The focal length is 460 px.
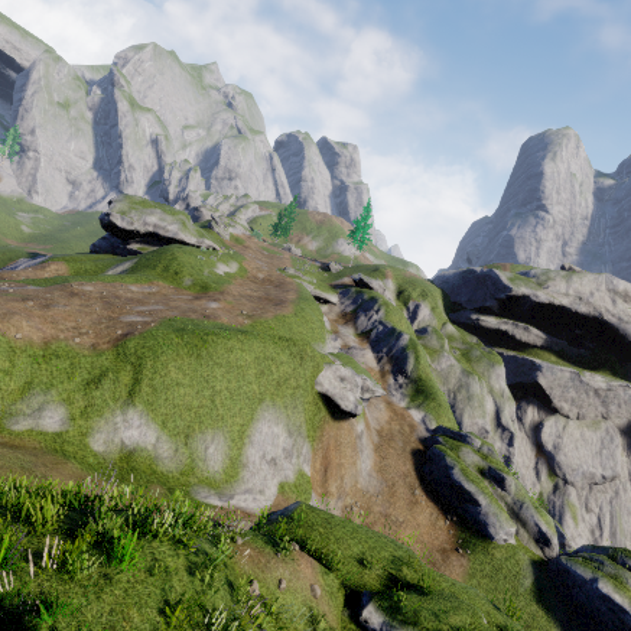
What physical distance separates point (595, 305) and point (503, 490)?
1599 inches

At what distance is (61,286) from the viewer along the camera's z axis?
2951 cm

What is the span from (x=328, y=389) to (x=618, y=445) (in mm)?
46399

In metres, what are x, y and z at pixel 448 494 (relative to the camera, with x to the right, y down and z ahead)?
(7.81, 10.45, 29.61)

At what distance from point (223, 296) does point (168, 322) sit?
9953 mm

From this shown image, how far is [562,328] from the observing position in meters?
63.1

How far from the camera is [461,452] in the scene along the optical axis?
31.7m

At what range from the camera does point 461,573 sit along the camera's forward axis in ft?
84.7

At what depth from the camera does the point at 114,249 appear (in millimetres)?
51220

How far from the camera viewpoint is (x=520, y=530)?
1116 inches

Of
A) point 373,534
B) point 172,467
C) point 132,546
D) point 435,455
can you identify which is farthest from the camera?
point 435,455

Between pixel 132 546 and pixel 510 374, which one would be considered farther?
pixel 510 374

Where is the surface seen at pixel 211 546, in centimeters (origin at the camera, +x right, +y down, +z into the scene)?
(-263, 566, 1217)

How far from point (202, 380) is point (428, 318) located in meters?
41.5

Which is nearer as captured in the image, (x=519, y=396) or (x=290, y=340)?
(x=290, y=340)

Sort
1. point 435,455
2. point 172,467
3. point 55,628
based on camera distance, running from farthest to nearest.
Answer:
point 435,455 → point 172,467 → point 55,628

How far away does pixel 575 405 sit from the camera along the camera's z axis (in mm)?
58788

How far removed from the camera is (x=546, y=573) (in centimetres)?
2638

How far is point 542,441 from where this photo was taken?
57.2m

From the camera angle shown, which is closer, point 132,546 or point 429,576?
point 132,546

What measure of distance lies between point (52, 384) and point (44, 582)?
14303 millimetres

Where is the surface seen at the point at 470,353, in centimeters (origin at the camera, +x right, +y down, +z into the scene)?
(1798, 408, 5632)

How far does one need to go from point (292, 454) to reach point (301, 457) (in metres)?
0.77
